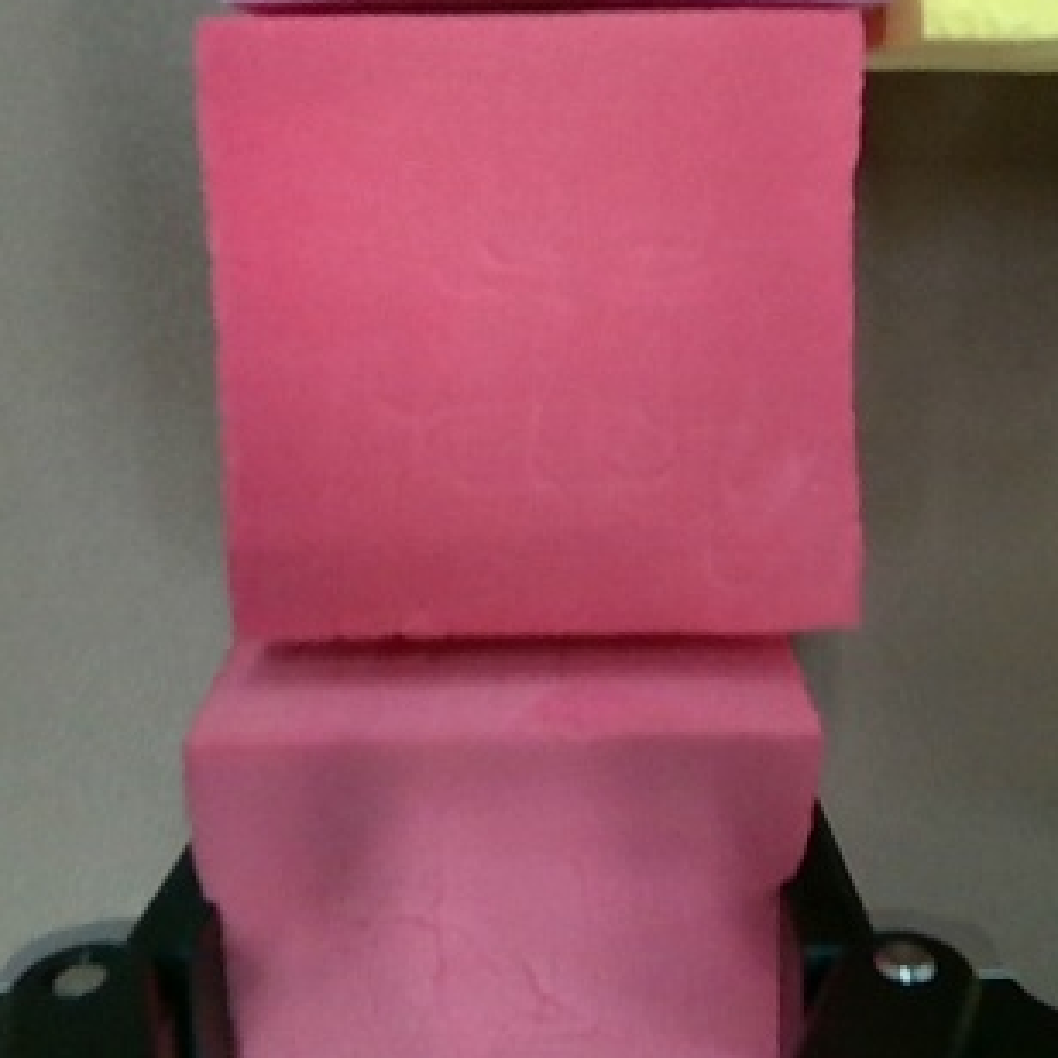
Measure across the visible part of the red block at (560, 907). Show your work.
Physical size ≈ 5.5 cm
Edges: (219, 912), (783, 904)
Size in the image = √((783 − 219)² + (912 − 904)²) = 564 px
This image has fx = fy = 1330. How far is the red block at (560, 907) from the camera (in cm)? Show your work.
Depth = focal length × physical size ÷ size in the image = 1330 × 5.5 ÷ 564 = 13.0 cm
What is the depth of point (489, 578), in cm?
12.8
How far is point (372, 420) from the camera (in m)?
0.12
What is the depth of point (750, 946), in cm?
13.1
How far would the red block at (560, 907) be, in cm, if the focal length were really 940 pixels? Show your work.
Depth = focal length × physical size ÷ size in the image = 940 × 5.5 ÷ 564 = 9.2 cm
